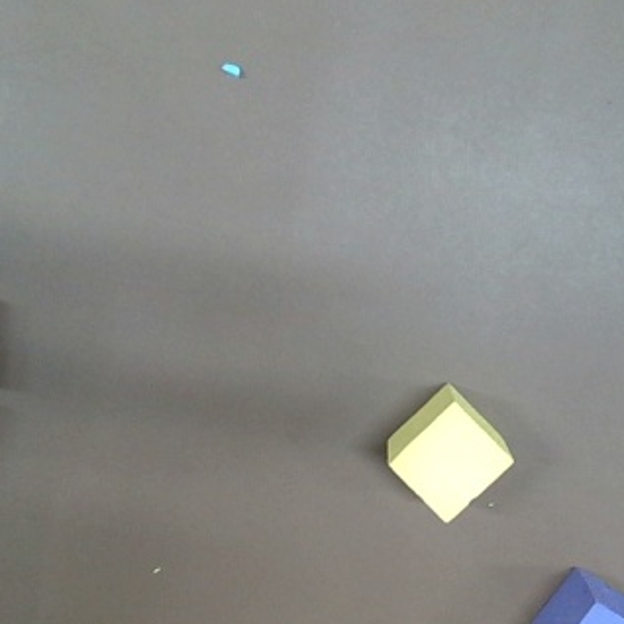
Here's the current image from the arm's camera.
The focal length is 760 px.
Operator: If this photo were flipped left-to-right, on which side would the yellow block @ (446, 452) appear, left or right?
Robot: left
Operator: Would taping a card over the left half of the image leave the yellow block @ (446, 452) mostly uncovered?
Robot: yes
